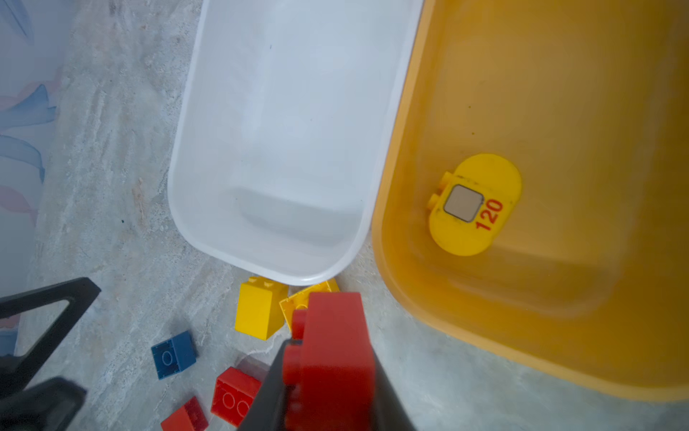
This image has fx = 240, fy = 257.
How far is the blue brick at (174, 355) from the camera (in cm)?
22.5
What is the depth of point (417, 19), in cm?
13.7
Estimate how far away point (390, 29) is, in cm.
20.2
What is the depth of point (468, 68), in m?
0.185
